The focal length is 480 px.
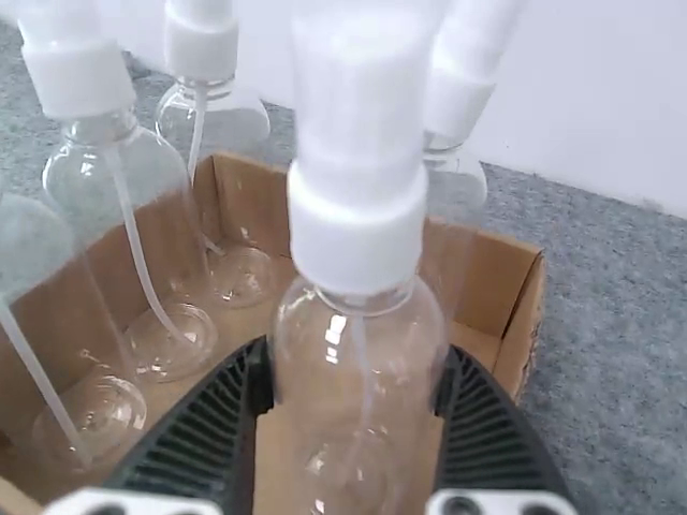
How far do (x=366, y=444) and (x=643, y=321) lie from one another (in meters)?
0.19

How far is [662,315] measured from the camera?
0.25 metres

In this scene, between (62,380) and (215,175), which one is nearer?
(62,380)

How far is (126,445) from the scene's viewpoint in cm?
17.9

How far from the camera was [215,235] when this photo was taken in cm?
25.3

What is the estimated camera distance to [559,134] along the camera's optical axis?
0.33 metres

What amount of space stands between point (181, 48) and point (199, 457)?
0.414 feet

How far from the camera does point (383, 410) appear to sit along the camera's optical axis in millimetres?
112

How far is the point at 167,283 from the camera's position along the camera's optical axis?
23.1 centimetres

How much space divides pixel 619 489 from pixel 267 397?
0.15 metres

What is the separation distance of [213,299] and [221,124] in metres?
0.09

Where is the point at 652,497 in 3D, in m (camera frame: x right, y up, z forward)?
(0.112, -0.090, 0.181)

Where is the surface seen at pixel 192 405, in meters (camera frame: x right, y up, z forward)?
(-0.032, -0.029, 0.096)

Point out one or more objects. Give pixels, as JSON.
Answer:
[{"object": "clear bottle", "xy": [360, 355]}]

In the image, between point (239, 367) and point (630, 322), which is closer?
point (239, 367)

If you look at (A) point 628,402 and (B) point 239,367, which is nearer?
(B) point 239,367

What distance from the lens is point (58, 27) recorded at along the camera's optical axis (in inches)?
4.64

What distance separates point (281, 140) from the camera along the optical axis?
1.154ft
